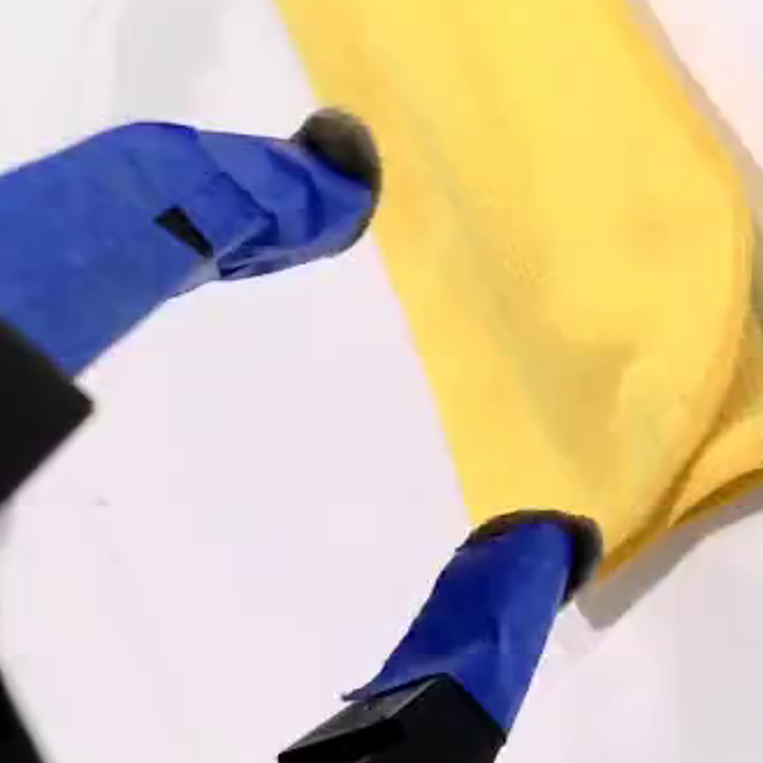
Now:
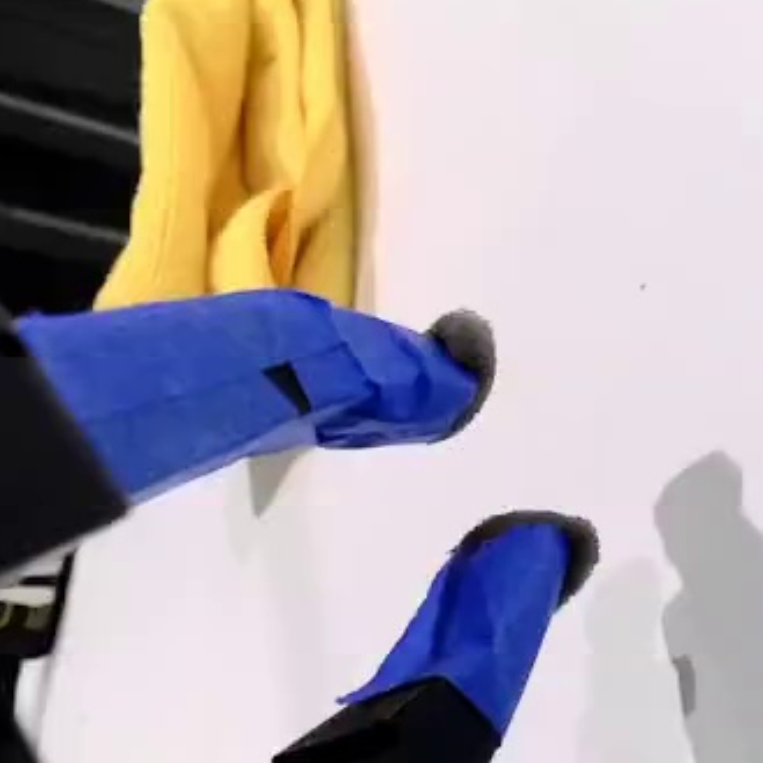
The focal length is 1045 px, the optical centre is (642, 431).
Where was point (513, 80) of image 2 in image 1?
out of view
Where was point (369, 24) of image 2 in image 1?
out of view
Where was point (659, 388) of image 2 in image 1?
out of view
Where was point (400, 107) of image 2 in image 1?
out of view
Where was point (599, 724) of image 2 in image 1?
out of view
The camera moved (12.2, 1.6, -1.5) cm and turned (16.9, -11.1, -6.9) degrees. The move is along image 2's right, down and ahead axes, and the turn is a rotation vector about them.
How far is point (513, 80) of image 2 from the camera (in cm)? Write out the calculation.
Match in image 1: out of view, so can't triangulate
Depth ≈ 23.0 cm
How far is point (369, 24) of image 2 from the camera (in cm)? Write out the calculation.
Match in image 1: out of view, so can't triangulate
Depth ≈ 32.6 cm
